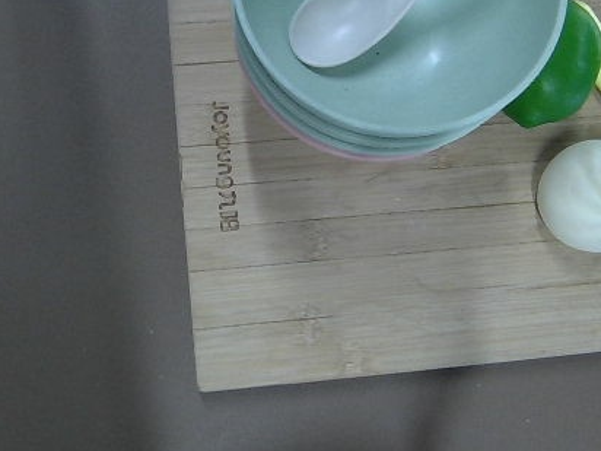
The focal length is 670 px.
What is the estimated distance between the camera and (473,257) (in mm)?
375

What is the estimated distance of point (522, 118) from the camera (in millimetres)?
346

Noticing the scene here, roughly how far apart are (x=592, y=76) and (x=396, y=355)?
175 millimetres

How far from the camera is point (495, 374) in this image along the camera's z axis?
38.3 centimetres

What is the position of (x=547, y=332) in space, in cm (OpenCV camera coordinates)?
(13.5, 5.8, 37.9)

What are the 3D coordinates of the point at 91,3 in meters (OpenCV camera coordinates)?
(-0.117, -0.124, 0.367)

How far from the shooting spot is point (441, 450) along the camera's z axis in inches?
14.95

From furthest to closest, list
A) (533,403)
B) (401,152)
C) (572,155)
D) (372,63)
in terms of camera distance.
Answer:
(533,403)
(572,155)
(372,63)
(401,152)

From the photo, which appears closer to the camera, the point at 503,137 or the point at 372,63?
the point at 372,63

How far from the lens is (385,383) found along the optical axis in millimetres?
378

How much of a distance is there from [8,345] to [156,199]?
11.1 cm

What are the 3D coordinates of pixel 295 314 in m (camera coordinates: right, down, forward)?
(-0.003, 0.048, 0.364)

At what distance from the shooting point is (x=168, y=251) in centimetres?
36.8

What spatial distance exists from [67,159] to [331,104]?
0.512 feet

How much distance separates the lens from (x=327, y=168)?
1.202 ft

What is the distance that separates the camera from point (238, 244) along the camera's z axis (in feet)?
1.187

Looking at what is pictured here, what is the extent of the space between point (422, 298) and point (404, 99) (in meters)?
0.118

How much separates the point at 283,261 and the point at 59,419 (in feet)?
0.481

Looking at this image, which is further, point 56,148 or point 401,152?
point 56,148

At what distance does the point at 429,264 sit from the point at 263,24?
6.38 inches

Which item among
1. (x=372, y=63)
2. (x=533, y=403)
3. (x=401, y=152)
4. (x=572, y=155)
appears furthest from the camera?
(x=533, y=403)

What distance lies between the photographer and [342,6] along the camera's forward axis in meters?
0.303

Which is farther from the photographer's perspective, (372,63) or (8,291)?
(8,291)
